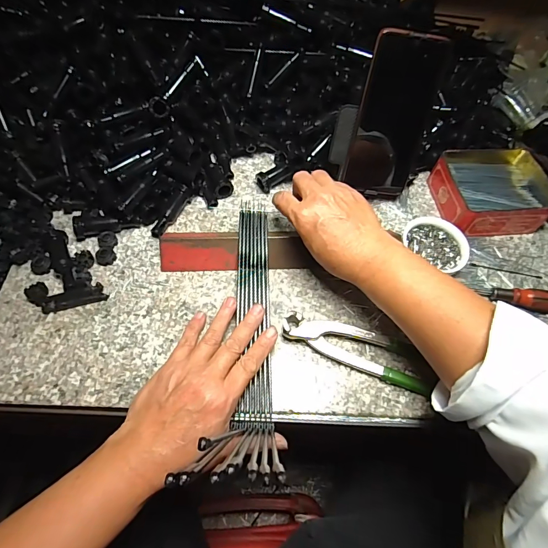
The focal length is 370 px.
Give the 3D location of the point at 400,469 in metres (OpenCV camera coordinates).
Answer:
(0.145, 0.225, 0.431)

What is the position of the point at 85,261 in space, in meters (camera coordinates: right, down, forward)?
(-0.196, -0.014, 0.389)

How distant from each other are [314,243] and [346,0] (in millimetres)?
369

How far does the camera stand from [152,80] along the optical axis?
0.442 meters

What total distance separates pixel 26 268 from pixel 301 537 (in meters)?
0.406

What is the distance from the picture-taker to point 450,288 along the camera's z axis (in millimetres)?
287

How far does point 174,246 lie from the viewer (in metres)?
0.387

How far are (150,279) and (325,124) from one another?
28.1cm

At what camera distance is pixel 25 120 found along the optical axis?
428 millimetres

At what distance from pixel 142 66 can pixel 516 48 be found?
61.2cm

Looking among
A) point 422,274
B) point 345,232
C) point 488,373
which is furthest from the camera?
point 345,232

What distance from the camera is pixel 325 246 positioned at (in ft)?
1.099

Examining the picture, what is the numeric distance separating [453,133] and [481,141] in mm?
64

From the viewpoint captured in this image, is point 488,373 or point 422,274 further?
point 422,274

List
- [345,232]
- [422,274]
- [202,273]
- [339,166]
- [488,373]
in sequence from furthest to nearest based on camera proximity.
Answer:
[339,166], [202,273], [345,232], [422,274], [488,373]

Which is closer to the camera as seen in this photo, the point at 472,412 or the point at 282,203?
the point at 472,412

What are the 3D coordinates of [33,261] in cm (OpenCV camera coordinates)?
(-24.8, -1.3, 38.8)

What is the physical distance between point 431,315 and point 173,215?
293 mm

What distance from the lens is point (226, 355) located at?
0.329 metres

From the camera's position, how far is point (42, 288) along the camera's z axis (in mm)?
377

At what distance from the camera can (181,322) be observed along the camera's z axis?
373 millimetres

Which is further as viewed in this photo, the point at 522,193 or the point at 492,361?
the point at 522,193

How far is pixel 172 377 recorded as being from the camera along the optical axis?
317 mm
